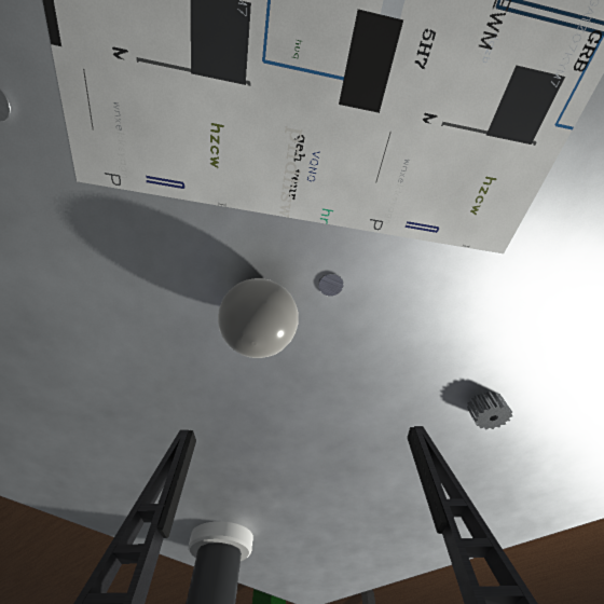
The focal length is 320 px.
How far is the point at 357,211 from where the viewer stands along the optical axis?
0.218 metres

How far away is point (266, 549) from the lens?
501mm

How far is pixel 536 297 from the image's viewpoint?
256 mm

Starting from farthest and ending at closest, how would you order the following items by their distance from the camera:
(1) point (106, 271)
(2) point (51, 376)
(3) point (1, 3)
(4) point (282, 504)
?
(4) point (282, 504) → (2) point (51, 376) → (1) point (106, 271) → (3) point (1, 3)

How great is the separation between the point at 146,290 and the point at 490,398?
1.064 feet

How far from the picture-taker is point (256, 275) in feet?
0.800

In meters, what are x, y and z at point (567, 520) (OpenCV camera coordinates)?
(0.379, 0.311, 0.458)

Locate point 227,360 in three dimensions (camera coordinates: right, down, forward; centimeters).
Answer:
(-6.8, 5.3, 29.0)

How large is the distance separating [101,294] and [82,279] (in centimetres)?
1.7

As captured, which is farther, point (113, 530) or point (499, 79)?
point (113, 530)

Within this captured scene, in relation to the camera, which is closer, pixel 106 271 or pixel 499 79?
pixel 499 79

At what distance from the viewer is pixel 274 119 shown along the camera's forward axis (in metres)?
0.188

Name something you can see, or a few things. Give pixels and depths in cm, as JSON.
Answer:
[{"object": "ball", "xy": [258, 318], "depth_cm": 20.2}, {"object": "gear", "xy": [489, 410], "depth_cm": 30.2}, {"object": "coin", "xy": [330, 284], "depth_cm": 24.6}]

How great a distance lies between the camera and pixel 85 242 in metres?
0.228

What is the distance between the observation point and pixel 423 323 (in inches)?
10.59

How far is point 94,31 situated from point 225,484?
436mm

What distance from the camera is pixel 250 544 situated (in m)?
0.459

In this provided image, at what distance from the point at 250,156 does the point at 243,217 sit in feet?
0.128
